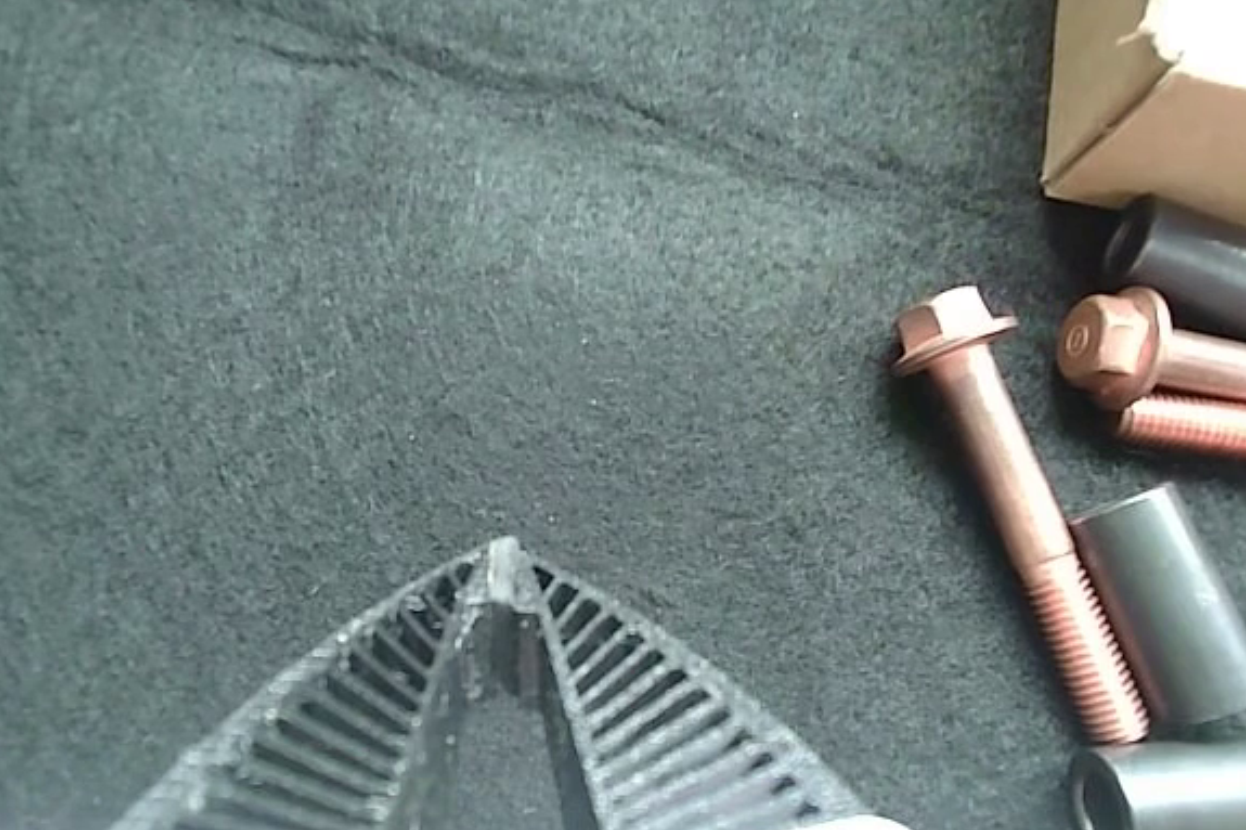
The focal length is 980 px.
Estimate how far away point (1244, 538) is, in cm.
16.6
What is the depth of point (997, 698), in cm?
15.7
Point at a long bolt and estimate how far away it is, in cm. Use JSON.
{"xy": [1015, 508], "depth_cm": 15.8}
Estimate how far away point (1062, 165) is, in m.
0.171
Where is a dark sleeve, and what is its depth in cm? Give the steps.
Location: (1173, 605)
Edge pixels: (1122, 503), (1223, 719)
Apparent size = sqrt((1223 - 1122)**2 + (719 - 503)**2) = 238 px
Actual size ~ 3.5 cm
Depth = focal length * actual size / apparent size = 980 * 3.5 / 238 = 14.4 cm
